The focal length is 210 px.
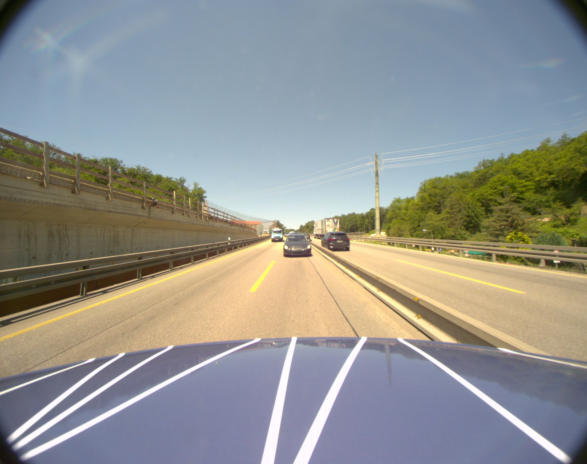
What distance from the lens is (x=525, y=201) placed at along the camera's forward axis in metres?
57.5

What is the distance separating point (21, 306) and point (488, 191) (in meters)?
87.1

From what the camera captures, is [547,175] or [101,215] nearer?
[101,215]

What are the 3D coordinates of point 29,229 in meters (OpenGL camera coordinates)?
(-10.41, 0.20, -8.08)

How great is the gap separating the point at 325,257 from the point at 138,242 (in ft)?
40.8

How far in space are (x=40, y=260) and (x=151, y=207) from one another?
585 centimetres

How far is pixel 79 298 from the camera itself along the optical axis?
20.0ft

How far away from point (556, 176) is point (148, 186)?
3601 inches

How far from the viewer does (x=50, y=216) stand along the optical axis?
27.1 feet

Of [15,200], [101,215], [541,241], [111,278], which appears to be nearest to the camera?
[111,278]

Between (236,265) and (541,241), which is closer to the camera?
(236,265)

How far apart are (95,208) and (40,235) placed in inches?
82.2

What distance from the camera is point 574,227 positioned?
133 ft

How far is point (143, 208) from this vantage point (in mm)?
12775

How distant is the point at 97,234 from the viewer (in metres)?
10.9

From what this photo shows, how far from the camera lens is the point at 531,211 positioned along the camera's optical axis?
2212 inches

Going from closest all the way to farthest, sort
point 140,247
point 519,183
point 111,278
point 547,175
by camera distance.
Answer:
point 111,278 → point 140,247 → point 547,175 → point 519,183

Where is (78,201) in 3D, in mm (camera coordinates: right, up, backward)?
(-9344, 1427, -8930)

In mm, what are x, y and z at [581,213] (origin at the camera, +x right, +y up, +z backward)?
(60231, 4248, -43216)

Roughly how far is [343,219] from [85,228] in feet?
104

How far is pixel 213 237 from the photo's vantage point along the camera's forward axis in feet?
91.7

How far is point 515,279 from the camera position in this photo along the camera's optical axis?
6.94 m

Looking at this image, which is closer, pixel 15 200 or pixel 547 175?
pixel 15 200
